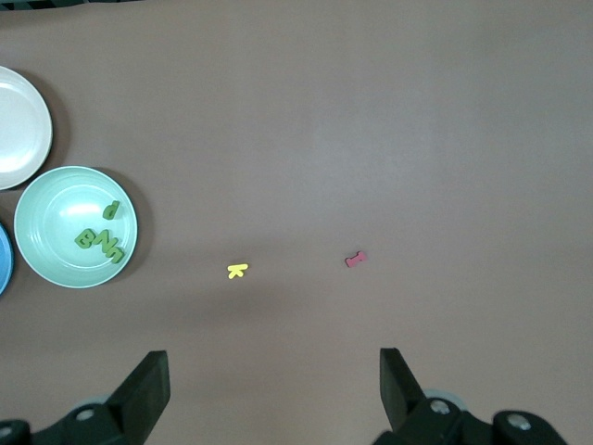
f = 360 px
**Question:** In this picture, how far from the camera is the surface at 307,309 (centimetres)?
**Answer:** 61.5 cm from the camera.

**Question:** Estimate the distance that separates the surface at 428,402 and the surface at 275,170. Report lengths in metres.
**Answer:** It comes to 0.517 m.

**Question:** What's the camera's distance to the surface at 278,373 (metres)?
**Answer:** Looks like 0.623 m.

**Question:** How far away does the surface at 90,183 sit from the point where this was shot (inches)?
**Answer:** About 23.1 in.

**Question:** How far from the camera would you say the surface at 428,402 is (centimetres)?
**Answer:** It's about 10.7 cm away.

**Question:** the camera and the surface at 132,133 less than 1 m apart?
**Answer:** yes

